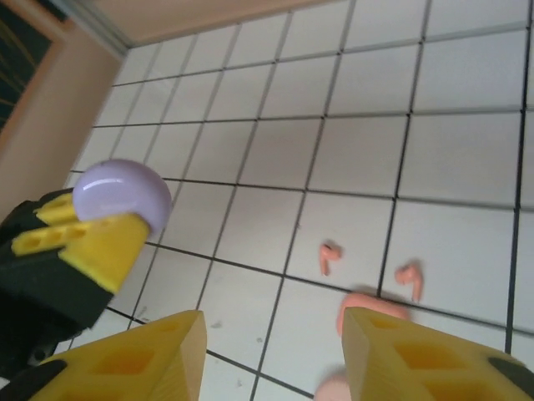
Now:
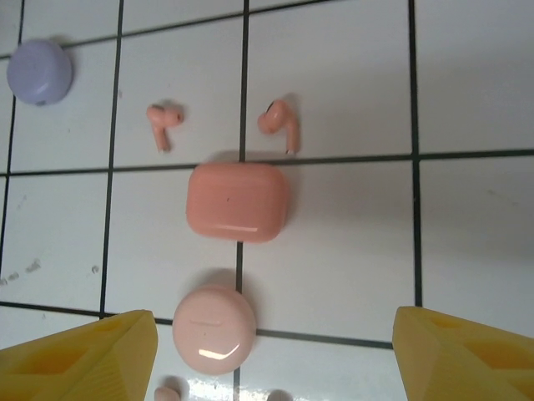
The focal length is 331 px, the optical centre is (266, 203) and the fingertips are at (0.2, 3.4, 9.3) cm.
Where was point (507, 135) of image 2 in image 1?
out of view
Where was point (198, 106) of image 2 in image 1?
[352, 250]
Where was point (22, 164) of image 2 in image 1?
[223, 254]
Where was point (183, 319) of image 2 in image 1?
[323, 396]
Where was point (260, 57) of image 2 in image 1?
[401, 230]
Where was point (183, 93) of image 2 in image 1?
[343, 239]
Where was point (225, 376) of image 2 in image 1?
out of view
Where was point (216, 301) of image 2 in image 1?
[347, 390]
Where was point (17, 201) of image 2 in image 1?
[215, 278]
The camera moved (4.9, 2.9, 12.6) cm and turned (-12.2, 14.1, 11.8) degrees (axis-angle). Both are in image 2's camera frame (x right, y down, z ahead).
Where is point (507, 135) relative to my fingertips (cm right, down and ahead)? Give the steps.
In image 1: out of view, so can't triangulate
Depth ≈ 16.6 cm
Right of the camera ≈ 12.3 cm
Down from the camera ≈ -3.5 cm
Offset = (right, down, depth) - fingertips = (12.3, -3.5, 16.6) - (0.2, 3.4, 9.3) = (12.1, -6.9, 7.3) cm
If I closed now, would that point be between the fingertips? no
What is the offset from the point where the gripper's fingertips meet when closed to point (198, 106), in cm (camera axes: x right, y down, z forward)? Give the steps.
In image 1: (352, 250)
Lens distortion: small
Without the rotation = (352, 250) rotated by (12.2, -14.1, -11.8) degrees = (269, 169)
Disparity in x = 269 - 198 = 71 px
Pixels from centre = 269 - 266 = 3 px
Depth = (focal length * move right - pixels from centre * move ahead) / disparity = (331 * 4.9 - 3 * 12.6) / 71 = (1621.9 - 37.8) / 71 = 1584.1 / 71 = 22.3 cm
Right of the camera = (x - centre x) * depth / focal length = (198 - 266) * 22.3 / 331 = -4.6 cm
Down from the camera = (y - centre y) * depth / focal length = (106 - 203) * 22.3 / 331 = -6.5 cm
Offset = (right, down, depth) - fingertips = (-4.6, -6.5, 22.3) - (0.2, 3.4, 9.3) = (-4.8, -9.9, 13.0) cm
If I closed now, would that point be between the fingertips? no
